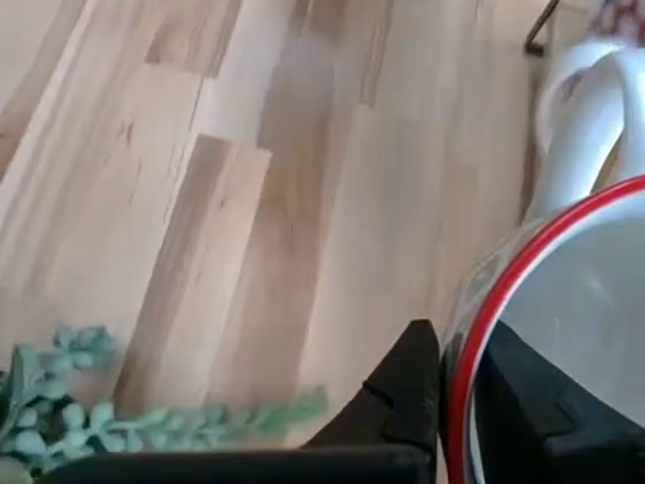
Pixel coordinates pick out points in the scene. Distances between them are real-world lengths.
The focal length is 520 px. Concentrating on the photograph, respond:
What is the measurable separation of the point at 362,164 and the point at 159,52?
144 millimetres

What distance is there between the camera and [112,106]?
32.8 cm

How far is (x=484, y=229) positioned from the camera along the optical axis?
32.6 centimetres

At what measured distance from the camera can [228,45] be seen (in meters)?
0.352

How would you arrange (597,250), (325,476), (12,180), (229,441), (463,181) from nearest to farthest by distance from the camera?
(325,476) < (597,250) < (229,441) < (12,180) < (463,181)

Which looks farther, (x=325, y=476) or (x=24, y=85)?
(x=24, y=85)

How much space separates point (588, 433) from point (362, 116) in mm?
307

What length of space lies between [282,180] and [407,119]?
3.77 inches

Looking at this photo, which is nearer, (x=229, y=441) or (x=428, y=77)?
(x=229, y=441)

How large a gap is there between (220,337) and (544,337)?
20.7cm

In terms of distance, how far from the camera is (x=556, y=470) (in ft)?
0.166

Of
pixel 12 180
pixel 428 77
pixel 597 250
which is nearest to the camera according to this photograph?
pixel 597 250

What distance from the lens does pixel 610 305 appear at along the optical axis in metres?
0.113

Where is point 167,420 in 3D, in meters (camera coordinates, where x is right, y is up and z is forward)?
(-0.069, -0.081, 0.246)

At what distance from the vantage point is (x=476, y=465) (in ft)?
0.261

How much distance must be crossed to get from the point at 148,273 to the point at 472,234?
0.192 metres

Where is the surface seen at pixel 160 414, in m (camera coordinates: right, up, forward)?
(-0.074, -0.080, 0.253)

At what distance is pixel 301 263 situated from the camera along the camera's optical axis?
307 millimetres

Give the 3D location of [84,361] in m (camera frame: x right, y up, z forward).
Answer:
(-0.097, -0.050, 0.231)

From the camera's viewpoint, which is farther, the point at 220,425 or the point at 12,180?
the point at 12,180

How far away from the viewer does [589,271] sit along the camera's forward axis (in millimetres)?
111

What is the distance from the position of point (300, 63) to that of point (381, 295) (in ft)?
0.542

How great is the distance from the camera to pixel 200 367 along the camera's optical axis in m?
0.283
